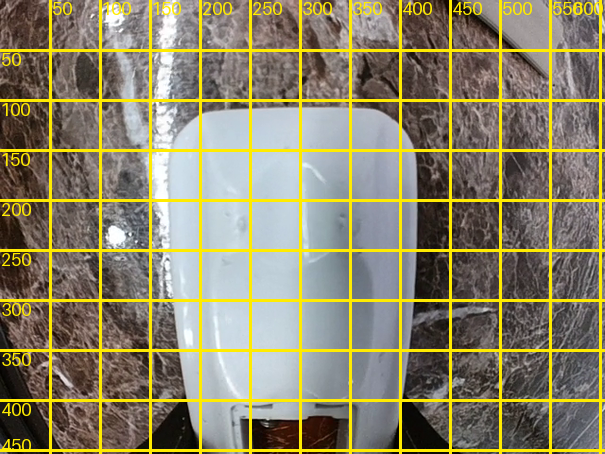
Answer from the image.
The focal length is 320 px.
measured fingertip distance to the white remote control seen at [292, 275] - 5.5 centimetres.
